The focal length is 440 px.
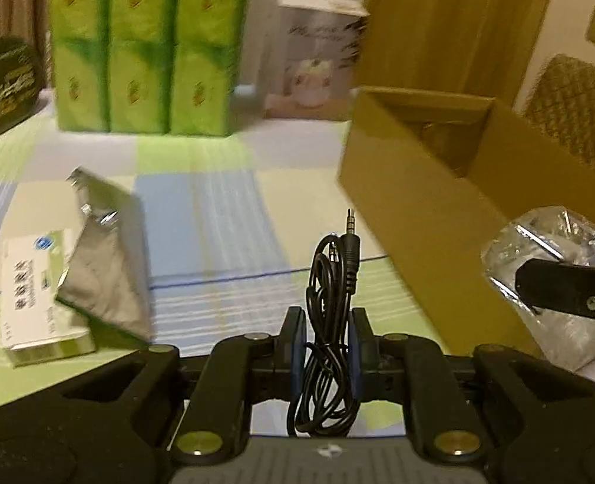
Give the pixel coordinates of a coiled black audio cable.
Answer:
(332, 307)

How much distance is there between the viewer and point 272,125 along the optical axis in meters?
0.637

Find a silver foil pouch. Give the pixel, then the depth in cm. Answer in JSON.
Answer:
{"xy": [108, 266], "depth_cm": 31.1}

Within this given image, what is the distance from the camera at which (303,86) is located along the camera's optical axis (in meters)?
0.627

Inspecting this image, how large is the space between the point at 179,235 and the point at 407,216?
0.718ft

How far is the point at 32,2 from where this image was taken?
3.438ft

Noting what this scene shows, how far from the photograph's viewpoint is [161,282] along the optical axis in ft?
1.219

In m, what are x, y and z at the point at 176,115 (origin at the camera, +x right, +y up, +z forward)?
(-0.162, 0.164, 0.551)

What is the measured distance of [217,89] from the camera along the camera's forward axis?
0.536m

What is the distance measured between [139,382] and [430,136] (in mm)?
516

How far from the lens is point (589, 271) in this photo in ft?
0.425

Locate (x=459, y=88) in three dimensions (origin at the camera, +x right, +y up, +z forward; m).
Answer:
(0.370, 0.350, 0.918)

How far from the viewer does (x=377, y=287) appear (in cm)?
41.0

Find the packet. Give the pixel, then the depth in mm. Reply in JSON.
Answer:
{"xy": [581, 334], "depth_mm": 142}

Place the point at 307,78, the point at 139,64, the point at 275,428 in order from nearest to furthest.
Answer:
the point at 275,428
the point at 139,64
the point at 307,78

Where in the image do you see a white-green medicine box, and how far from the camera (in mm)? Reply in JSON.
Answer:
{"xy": [37, 295], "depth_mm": 300}

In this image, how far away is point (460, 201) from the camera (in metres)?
0.316

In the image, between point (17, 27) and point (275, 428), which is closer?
point (275, 428)

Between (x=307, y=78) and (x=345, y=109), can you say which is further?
(x=345, y=109)

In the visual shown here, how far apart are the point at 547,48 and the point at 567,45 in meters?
0.060

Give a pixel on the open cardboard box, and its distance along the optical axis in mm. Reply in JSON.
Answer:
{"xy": [420, 213], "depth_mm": 371}

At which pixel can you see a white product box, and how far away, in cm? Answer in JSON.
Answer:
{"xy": [314, 59], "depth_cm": 60.3}

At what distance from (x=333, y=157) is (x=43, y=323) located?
0.426 meters
